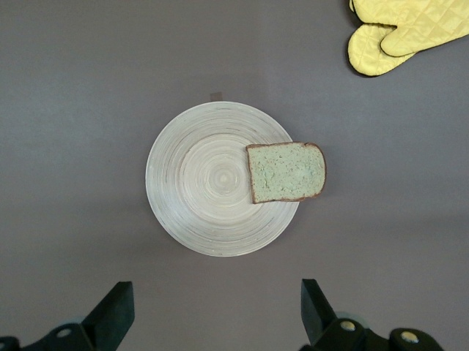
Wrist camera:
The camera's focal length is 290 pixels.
**gap between jaw tips and the bread at (287, 171), in inches? Format: JSON**
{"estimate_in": 15.1}

**gap between jaw tips and the plate at (198, 172), in inches? Format: JSON**
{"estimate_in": 16.6}

